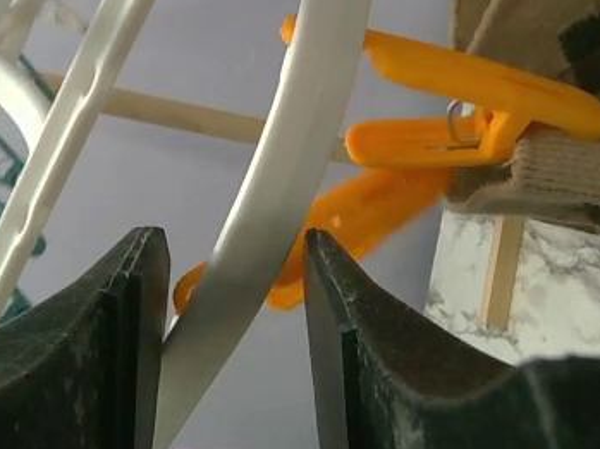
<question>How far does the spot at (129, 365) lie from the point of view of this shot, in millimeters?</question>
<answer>Looks like 104 mm.</answer>
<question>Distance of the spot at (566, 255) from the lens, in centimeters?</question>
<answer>Looks like 60.9 cm.</answer>
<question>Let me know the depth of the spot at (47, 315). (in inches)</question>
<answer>Roughly 3.7 in.</answer>
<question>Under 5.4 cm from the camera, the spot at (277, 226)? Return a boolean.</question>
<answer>False</answer>
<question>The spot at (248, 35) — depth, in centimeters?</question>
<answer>Looks like 78.2 cm.</answer>
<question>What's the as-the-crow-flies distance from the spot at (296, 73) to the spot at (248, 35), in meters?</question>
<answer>0.692 m</answer>
